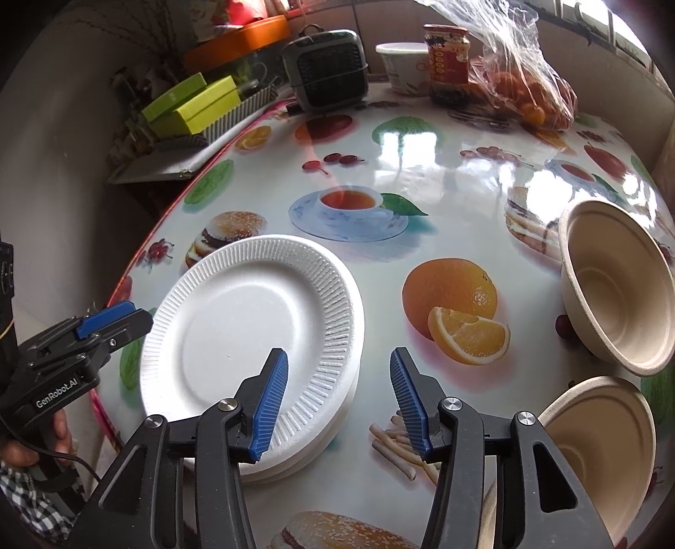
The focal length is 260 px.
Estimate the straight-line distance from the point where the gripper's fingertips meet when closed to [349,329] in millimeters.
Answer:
16

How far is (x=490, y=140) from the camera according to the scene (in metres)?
0.232

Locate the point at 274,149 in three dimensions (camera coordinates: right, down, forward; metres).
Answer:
(-0.085, -0.185, 0.309)

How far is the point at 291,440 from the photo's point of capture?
0.344 ft

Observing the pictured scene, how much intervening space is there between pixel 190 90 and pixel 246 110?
0.138 meters

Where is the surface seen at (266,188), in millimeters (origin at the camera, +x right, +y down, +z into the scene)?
(-77, -108, 263)

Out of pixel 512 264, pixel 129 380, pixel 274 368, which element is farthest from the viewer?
pixel 129 380

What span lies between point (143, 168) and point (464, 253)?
0.805m

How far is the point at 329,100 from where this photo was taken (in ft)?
1.051

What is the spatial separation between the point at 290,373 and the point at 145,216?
3.686 ft

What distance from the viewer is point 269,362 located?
10.4 centimetres

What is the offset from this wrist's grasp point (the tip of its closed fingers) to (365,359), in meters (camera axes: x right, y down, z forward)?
(0.016, 0.007, 0.022)

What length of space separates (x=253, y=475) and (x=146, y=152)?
3.141ft

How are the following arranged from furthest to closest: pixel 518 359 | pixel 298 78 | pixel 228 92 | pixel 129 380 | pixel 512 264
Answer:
pixel 228 92 > pixel 298 78 > pixel 129 380 > pixel 512 264 > pixel 518 359

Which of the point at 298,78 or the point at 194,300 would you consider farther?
the point at 298,78

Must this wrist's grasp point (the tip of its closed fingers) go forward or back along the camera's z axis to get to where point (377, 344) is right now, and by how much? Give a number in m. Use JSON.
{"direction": "forward", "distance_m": 0.024}

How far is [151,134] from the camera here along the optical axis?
1.718ft

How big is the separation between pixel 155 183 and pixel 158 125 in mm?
405

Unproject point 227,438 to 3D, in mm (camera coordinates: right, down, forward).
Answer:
(-32, 44, 61)

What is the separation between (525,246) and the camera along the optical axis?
0.525ft

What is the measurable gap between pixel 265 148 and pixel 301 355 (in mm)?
301

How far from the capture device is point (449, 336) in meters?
0.145

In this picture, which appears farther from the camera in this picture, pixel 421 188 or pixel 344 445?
pixel 421 188

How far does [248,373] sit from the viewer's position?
0.151 m

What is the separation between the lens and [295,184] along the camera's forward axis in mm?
254

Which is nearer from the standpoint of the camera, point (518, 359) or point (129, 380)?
point (518, 359)

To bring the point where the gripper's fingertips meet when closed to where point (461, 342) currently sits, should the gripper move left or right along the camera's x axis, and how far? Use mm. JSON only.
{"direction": "right", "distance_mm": 74}
